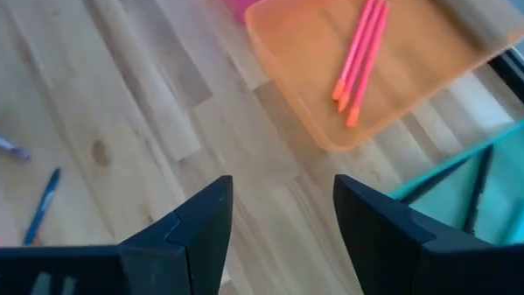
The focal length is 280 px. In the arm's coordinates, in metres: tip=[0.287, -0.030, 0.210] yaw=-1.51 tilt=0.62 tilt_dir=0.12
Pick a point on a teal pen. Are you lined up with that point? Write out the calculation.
Teal pen: pixel (53, 182)
Where the gripper would land if it went straight down: (277, 203)
Gap right in the picture ~ -0.264 m
Gap up in the picture ~ 0.024 m
Picture right, in the arm's axes = (cos(yaw), sin(yaw)) = (cos(-1.51), sin(-1.51)) = (0.061, -0.998)
Picture up, in the arm's axes = (-sin(yaw), cos(yaw)) = (0.998, 0.061)
Move = gap right * picture right + gap up * picture up = -0.264 * (0.061, -0.998) + 0.024 * (0.998, 0.061) = (0.008, 0.265) m
Target = tip + move = (0.287, -0.030) + (0.008, 0.265) = (0.295, 0.235) m
Distance to move = sqrt(0.008**2 + 0.265**2) = 0.265 m
Lined up (within 0.02 m)? 0.265 >= 0.02, so no
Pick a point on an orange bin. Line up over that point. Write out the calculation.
Orange bin: pixel (302, 22)
Where the gripper would land if it went straight down: (277, 203)
Gap right in the picture ~ 0.036 m
Gap up in the picture ~ 0.236 m
Picture right, in the arm's axes = (cos(yaw), sin(yaw)) = (cos(-1.51), sin(-1.51)) = (0.061, -0.998)
Picture up, in the arm's axes = (-sin(yaw), cos(yaw)) = (0.998, 0.061)
Move = gap right * picture right + gap up * picture up = 0.036 * (0.061, -0.998) + 0.236 * (0.998, 0.061) = (0.238, -0.022) m
Target = tip + move = (0.287, -0.030) + (0.238, -0.022) = (0.525, -0.052) m
Distance to move = sqrt(0.238**2 + (-0.022)**2) = 0.239 m
Lined up before moving (within 0.02 m)? 0.239 >= 0.02, so no
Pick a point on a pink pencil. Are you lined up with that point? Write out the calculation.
Pink pencil: pixel (378, 33)
Where the gripper would land if it went straight down: (277, 203)
Gap right in the picture ~ 0.133 m
Gap up in the picture ~ 0.213 m
Picture right, in the arm's axes = (cos(yaw), sin(yaw)) = (cos(-1.51), sin(-1.51)) = (0.061, -0.998)
Picture up, in the arm's axes = (-sin(yaw), cos(yaw)) = (0.998, 0.061)
Move = gap right * picture right + gap up * picture up = 0.133 * (0.061, -0.998) + 0.213 * (0.998, 0.061) = (0.221, -0.120) m
Target = tip + move = (0.287, -0.030) + (0.221, -0.120) = (0.508, -0.150) m
Distance to move = sqrt(0.221**2 + (-0.120)**2) = 0.251 m
Lined up (within 0.02 m)? 0.251 >= 0.02, so no
